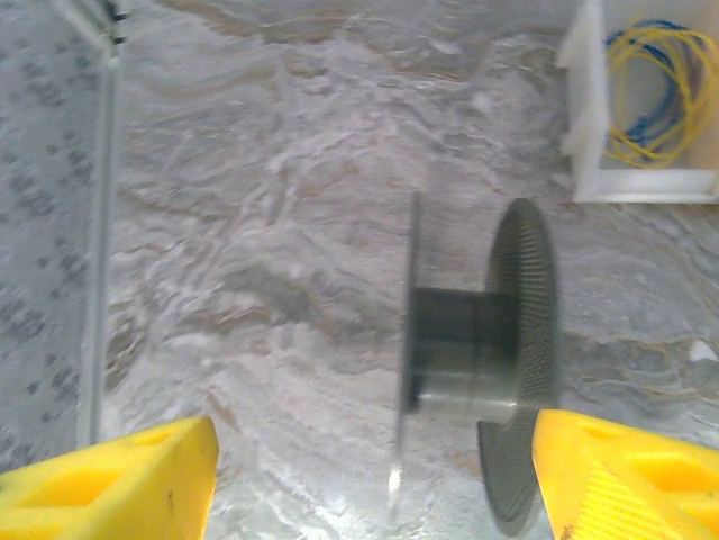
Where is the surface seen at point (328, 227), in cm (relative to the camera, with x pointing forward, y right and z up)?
(41.0, -3.4, 4.0)

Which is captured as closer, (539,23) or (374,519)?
(374,519)

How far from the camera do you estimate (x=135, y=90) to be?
1.494ft

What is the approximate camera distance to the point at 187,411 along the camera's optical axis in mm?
390

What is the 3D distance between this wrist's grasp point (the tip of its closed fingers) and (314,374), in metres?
0.302

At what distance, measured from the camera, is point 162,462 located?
7.2 centimetres

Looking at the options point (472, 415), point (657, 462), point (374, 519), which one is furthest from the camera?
point (374, 519)

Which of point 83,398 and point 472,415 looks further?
point 83,398

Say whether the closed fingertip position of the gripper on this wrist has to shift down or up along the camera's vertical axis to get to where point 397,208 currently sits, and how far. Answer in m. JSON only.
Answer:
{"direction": "up", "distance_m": 0.092}

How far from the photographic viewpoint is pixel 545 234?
21.1 cm

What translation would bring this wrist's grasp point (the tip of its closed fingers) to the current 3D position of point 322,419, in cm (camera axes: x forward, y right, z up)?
(28.6, -3.7, -9.2)

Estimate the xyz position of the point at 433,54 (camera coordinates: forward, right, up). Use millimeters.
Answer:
(435, 68, 214)

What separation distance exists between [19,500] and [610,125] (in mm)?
447

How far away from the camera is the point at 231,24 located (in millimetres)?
461

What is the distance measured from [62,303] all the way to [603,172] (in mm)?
515

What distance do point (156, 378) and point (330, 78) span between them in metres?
0.331

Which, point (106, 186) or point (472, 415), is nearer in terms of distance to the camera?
point (472, 415)

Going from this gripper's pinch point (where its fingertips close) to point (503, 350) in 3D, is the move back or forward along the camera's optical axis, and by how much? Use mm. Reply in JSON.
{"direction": "forward", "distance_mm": 151}

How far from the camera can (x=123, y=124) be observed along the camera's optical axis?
449mm

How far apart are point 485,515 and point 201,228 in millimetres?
355

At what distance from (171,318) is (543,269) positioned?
333mm

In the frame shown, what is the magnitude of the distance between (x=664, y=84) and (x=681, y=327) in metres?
0.216

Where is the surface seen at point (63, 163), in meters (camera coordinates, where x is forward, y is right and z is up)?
(0.452, -0.313, 0.111)

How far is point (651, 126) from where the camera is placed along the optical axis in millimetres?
385

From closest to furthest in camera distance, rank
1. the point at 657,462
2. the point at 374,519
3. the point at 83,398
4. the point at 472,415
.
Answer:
the point at 657,462
the point at 472,415
the point at 374,519
the point at 83,398

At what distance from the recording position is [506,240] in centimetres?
29.0

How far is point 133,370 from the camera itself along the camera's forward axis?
1.314 feet
